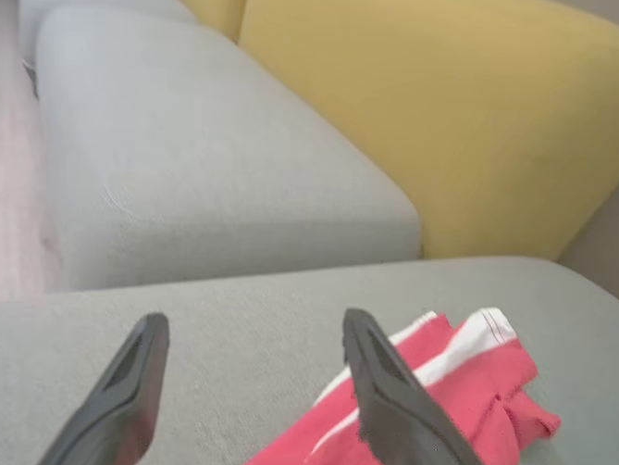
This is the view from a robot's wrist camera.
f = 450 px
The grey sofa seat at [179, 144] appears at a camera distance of 68 centimetres.
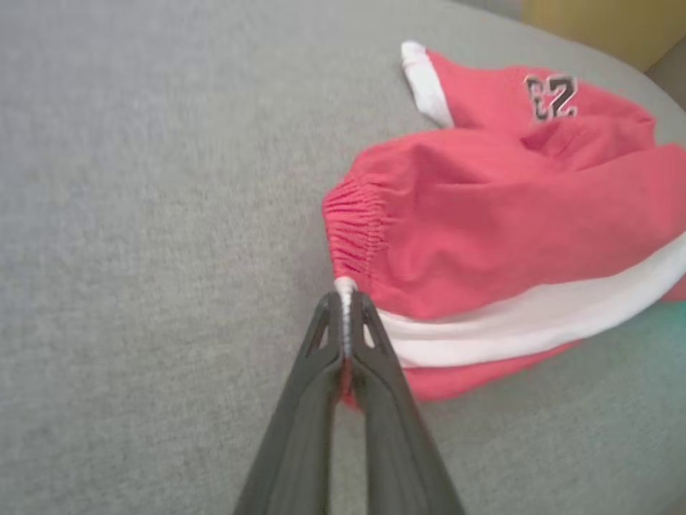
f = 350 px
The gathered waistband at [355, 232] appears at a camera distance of 12 centimetres.
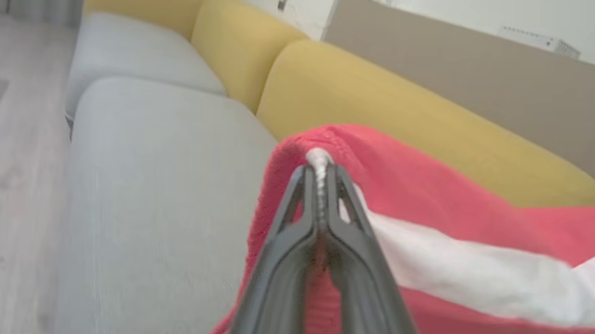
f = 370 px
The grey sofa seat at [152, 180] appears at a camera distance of 74 centimetres.
